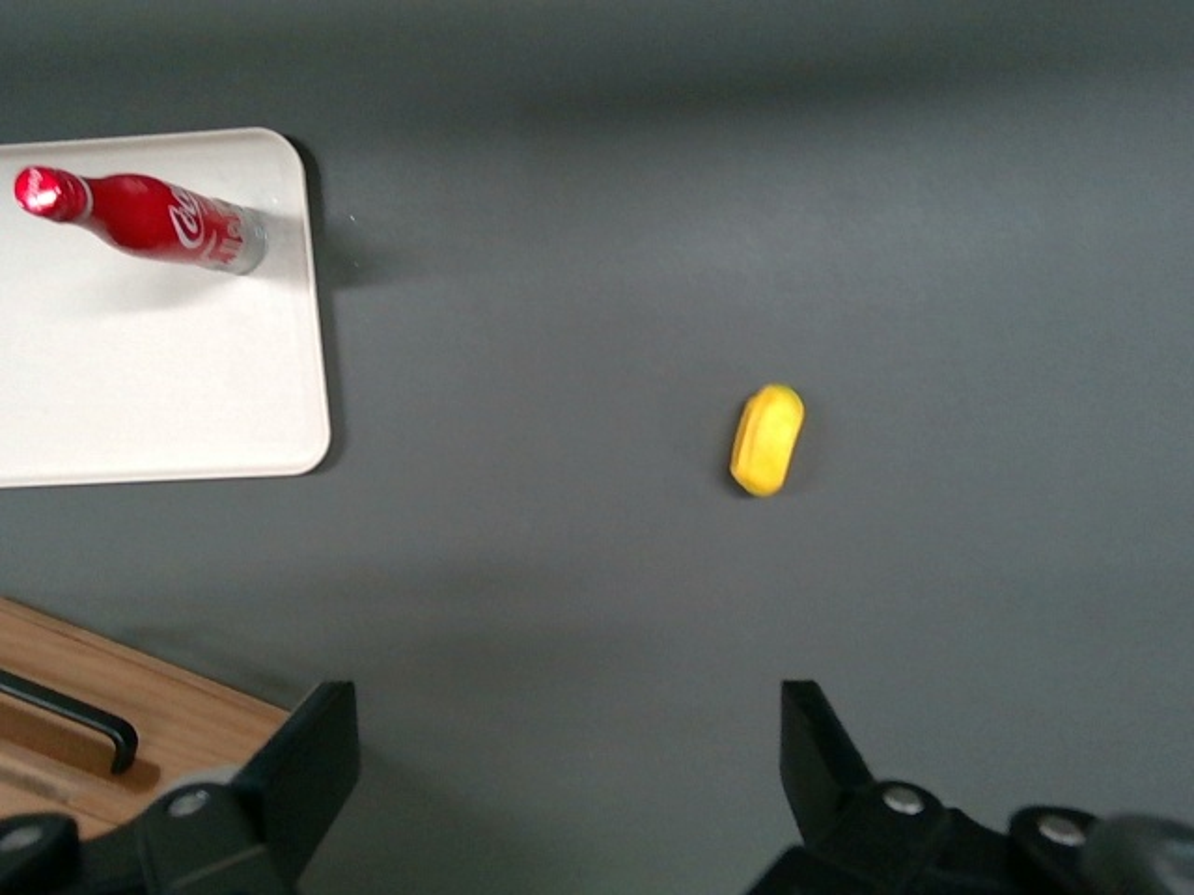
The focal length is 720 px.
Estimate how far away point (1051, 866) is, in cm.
8.2
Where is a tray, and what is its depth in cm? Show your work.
Location: (152, 371)
Opposite edges: (151, 136), (166, 477)
Apparent size = √((166 - 151)² + (477 - 136)²) = 341 px
Real size ≈ 26.6 cm
Distance = focal length · real size / apparent size = 720 · 26.6 / 341 = 56.2 cm
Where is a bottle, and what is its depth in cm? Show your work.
Location: (146, 215)
Opposite edges: (130, 254), (149, 178)
Apparent size = √((149 - 130)² + (254 - 178)²) = 78 px
Real size ≈ 4.8 cm
Distance = focal length · real size / apparent size = 720 · 4.8 / 78 = 44.3 cm
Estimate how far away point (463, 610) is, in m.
0.590
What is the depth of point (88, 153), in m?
0.549
